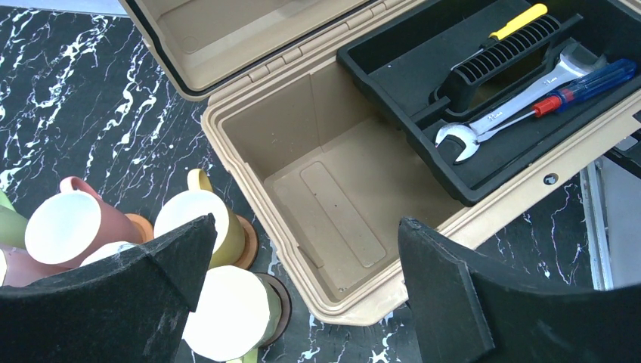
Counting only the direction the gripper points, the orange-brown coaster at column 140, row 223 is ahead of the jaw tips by 17.2 cm.
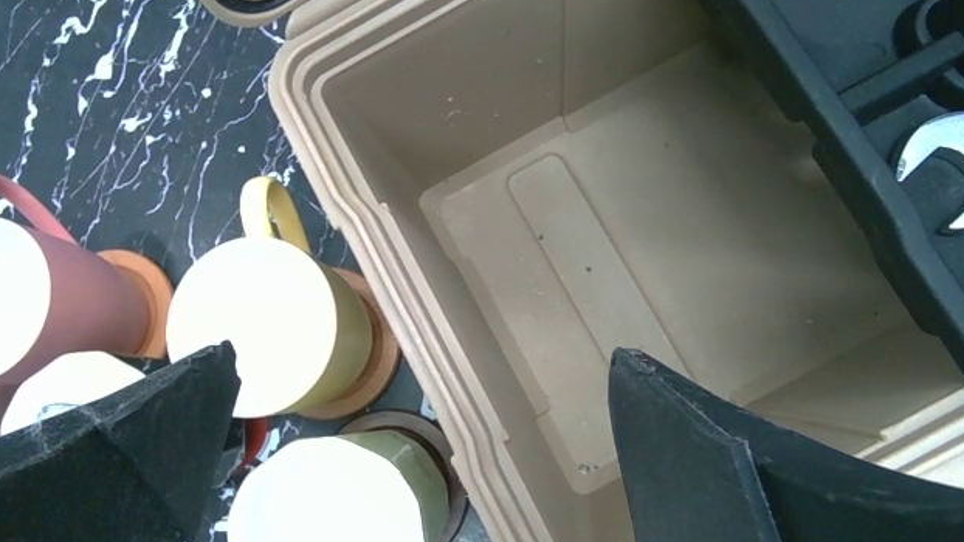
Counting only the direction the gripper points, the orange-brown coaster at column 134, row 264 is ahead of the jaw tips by 20.1 cm.
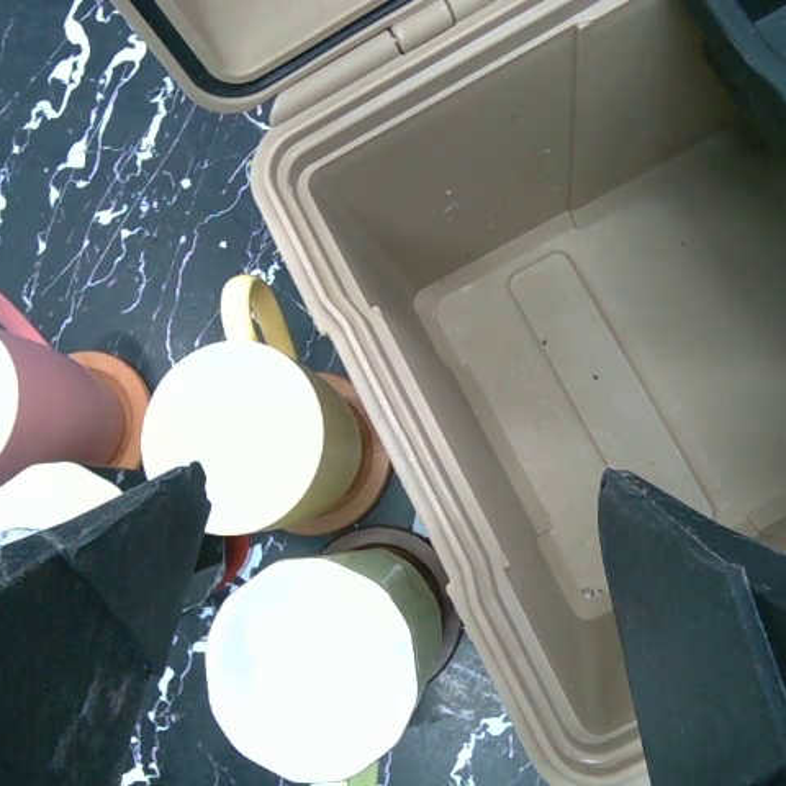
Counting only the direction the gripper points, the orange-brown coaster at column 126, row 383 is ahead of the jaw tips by 19.5 cm.
